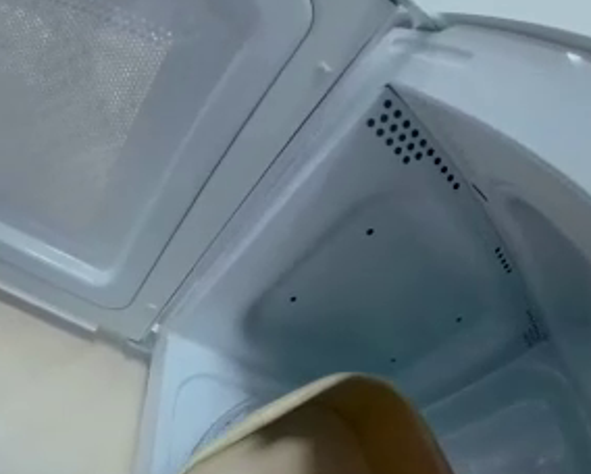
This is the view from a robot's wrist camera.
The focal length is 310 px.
Could you work out the distance between point (290,144) and the tan container at pixel (379,452)? No need to be exact. Write "none" for anything that's not in the picture.
Answer:
My estimate is 15 cm.
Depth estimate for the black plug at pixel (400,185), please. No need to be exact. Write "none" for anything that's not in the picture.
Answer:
none
